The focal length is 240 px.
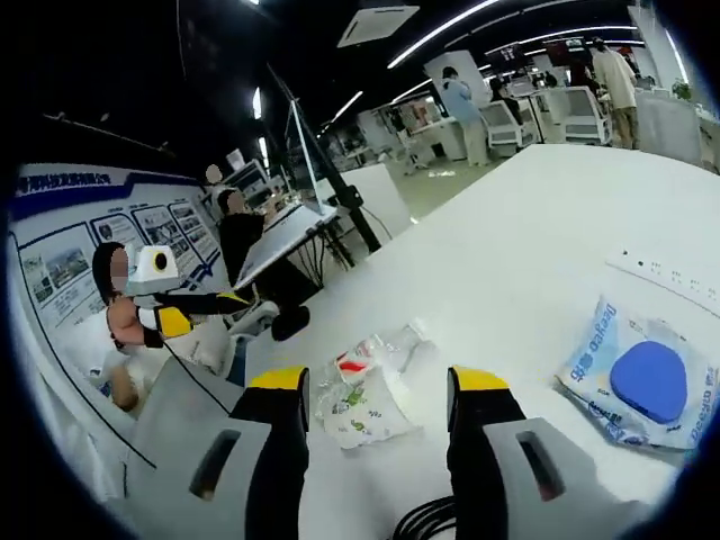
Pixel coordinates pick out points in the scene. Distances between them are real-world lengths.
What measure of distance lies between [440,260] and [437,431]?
29.8cm

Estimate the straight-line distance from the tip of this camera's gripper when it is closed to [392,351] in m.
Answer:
0.129

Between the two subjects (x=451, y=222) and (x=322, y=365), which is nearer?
(x=322, y=365)

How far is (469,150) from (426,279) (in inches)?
134.53

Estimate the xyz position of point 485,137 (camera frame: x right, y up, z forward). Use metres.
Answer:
(1.570, 1.740, 2.741)

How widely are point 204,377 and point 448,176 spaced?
3.608 meters

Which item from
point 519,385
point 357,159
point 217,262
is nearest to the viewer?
point 519,385

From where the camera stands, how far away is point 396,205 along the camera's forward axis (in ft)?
6.628

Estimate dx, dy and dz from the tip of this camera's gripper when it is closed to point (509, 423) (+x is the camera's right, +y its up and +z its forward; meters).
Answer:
(0.032, 0.003, -0.074)

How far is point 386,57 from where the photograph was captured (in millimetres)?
3438

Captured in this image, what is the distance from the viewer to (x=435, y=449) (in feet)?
0.546

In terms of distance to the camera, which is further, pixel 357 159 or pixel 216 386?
pixel 357 159

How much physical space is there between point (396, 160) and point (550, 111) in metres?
3.636

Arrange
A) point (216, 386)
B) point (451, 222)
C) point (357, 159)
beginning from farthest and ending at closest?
point (357, 159), point (451, 222), point (216, 386)

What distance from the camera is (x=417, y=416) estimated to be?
207 mm

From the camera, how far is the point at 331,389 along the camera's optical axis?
233 mm

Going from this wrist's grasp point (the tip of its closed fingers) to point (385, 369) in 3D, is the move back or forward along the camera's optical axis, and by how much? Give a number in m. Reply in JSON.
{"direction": "forward", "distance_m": 0.111}

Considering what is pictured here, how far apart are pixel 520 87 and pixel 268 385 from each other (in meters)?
3.592

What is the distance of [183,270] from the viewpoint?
227.7 centimetres

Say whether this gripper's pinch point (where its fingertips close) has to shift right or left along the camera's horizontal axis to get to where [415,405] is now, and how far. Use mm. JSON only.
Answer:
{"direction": "right", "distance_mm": 34}

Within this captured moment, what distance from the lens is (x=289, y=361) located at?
14.76 inches

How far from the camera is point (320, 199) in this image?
1.449ft

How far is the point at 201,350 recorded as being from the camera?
60.1 centimetres

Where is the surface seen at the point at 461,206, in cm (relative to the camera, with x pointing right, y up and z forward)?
(22.1, 13.9, 55.7)

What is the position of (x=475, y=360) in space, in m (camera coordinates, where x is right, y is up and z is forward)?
(0.113, -0.110, 0.231)

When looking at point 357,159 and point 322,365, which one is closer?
point 322,365

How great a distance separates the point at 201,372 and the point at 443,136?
14.788 ft
